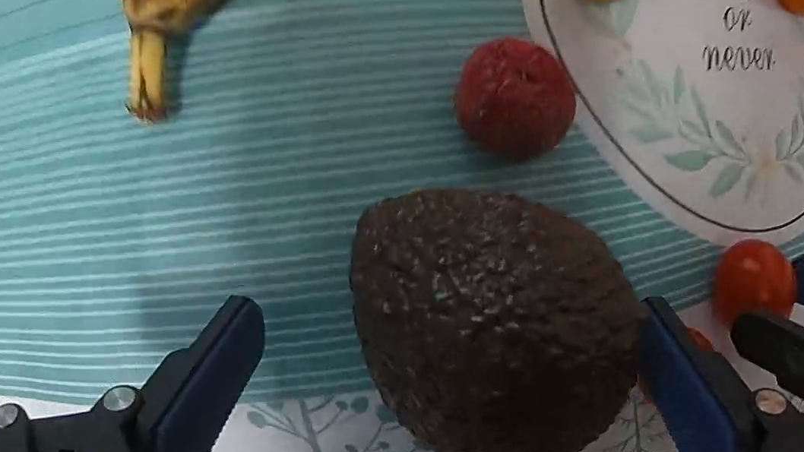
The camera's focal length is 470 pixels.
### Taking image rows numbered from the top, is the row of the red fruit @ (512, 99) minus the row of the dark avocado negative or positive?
negative

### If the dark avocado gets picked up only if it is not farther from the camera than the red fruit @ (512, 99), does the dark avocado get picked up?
yes

